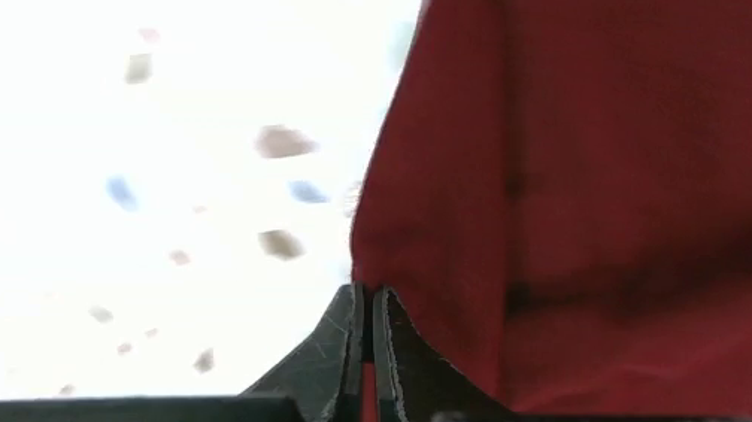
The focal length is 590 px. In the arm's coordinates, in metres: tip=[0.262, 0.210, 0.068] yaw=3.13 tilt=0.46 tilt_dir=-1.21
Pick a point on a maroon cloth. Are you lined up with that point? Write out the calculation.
Maroon cloth: pixel (599, 216)
Going straight down, the gripper lands at: (377, 277)
Offset right in the image ~ 0.063 m
Offset up in the image ~ 0.005 m
Image right, in the arm's axes = (cos(yaw), sin(yaw)) = (cos(3.13), sin(3.13)) = (-1.000, 0.012)
Image up, in the arm's axes = (-sin(yaw), cos(yaw)) = (-0.012, -1.000)
Move = offset right * image right + offset up * image up = 0.063 * (-1.000, 0.012) + 0.005 * (-0.012, -1.000) = (-0.063, -0.004) m
New position = tip + move = (0.262, 0.210) + (-0.063, -0.004) = (0.199, 0.206) m
Length of the move = sqrt((-0.063)**2 + (-0.004)**2) = 0.063 m
Lined up (within 0.02 m)? 0.063 >= 0.02, so no
